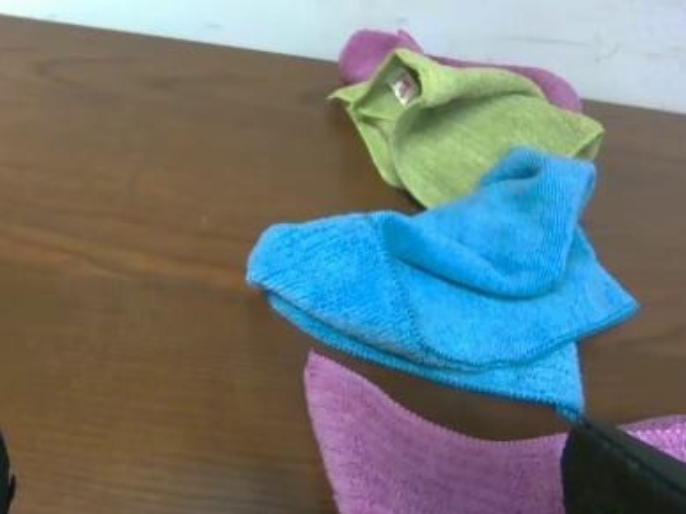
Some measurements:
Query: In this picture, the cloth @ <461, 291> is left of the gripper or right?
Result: right
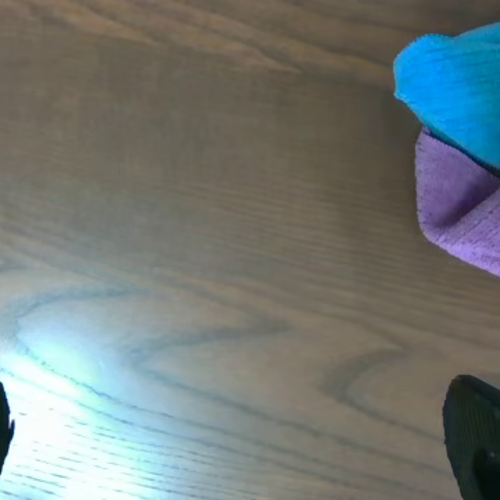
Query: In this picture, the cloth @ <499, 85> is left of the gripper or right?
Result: right
